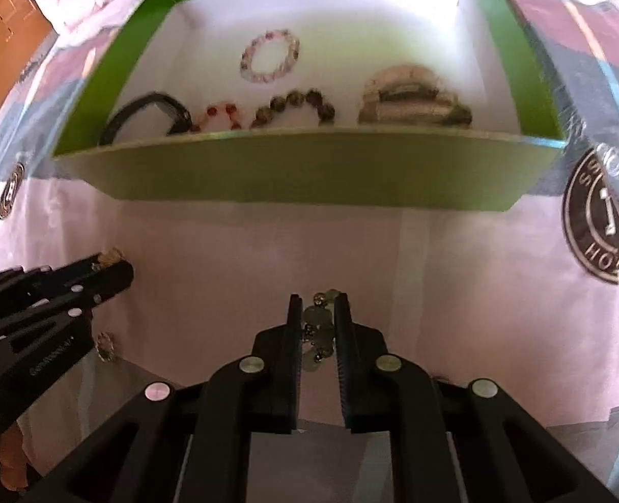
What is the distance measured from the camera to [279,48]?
21.3 cm

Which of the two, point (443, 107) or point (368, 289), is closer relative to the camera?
point (443, 107)

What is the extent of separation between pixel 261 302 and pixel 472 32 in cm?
24.3

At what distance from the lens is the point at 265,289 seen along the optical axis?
0.169 meters

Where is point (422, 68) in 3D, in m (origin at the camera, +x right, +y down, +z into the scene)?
(0.059, -0.095, 0.136)

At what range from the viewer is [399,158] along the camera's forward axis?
0.114 metres

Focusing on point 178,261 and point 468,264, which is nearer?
point 468,264

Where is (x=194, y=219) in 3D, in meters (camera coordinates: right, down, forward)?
(-0.073, -0.020, 0.190)

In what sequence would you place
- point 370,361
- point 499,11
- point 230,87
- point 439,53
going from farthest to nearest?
point 230,87 → point 439,53 → point 499,11 → point 370,361

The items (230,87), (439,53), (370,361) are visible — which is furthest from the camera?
(230,87)

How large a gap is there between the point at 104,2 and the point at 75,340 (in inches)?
25.63

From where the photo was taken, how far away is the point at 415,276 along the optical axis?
0.153 meters

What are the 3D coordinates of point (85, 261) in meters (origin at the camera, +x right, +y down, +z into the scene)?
(-0.147, 0.010, 0.167)

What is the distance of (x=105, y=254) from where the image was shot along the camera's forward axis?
0.180m

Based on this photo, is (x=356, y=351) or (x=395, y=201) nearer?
(x=356, y=351)

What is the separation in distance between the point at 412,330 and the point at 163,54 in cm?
30.1

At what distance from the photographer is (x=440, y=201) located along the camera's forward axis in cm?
14.9

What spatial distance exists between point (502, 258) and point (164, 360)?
204mm

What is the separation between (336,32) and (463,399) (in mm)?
255

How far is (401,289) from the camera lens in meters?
0.153

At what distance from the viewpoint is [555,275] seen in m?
0.133

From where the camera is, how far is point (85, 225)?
8.50 inches

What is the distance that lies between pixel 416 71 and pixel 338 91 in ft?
0.218
